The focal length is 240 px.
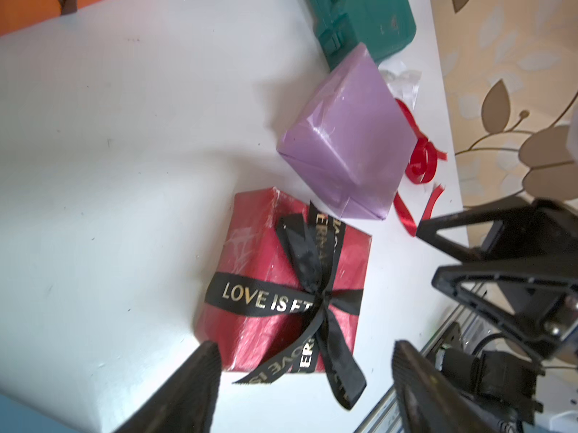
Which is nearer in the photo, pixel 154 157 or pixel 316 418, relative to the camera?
pixel 154 157

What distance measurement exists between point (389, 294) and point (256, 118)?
323 millimetres

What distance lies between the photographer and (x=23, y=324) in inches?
6.79

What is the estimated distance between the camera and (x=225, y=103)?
25.5 cm

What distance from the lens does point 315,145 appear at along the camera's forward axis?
0.774 ft

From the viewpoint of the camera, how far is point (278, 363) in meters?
0.182

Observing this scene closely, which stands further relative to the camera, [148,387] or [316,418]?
[316,418]

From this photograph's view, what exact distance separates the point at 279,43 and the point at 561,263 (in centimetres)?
32.8

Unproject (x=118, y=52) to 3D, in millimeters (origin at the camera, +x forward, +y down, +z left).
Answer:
(208, -126, 138)

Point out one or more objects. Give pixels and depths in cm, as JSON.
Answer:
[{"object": "lilac box", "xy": [343, 142], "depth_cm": 23.8}]

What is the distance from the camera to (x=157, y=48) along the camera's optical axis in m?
0.223

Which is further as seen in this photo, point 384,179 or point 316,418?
point 316,418

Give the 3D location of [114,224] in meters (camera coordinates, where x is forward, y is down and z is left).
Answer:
(0.201, 0.006, 0.136)

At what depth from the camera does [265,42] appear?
11.23 inches

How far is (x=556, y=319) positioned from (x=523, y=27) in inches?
25.43

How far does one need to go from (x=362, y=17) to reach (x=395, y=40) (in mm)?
76

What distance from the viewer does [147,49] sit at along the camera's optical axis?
21.9cm

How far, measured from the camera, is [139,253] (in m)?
0.209
